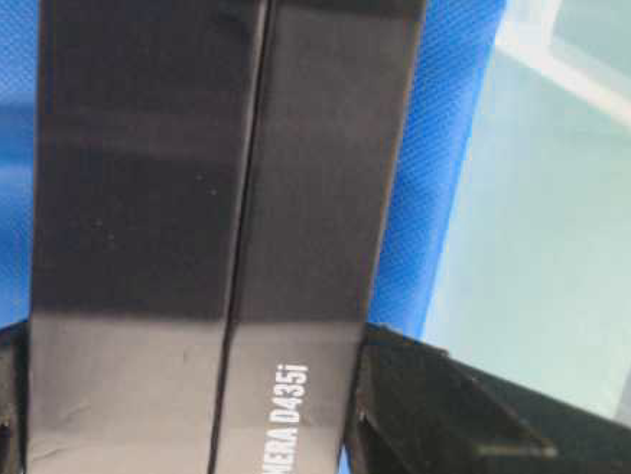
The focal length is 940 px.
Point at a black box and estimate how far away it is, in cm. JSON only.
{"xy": [347, 13], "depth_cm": 12.4}
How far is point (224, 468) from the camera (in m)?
0.151
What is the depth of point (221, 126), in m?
0.130
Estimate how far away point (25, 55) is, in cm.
20.1
